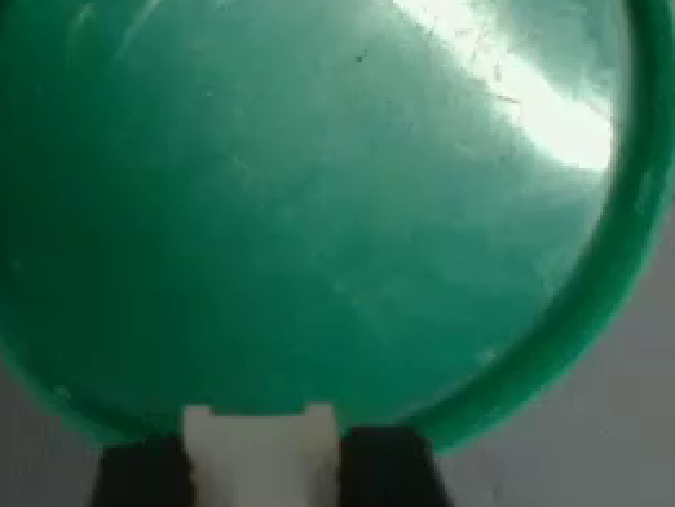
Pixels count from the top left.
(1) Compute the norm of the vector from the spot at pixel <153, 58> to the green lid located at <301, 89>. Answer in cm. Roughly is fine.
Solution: Approximately 2 cm.
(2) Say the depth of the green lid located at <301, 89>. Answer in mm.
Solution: Approximately 187 mm.
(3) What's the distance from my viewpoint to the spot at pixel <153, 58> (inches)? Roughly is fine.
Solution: Approximately 7 in.
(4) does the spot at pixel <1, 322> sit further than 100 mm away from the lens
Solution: Yes.
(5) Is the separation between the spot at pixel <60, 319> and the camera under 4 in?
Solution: No.
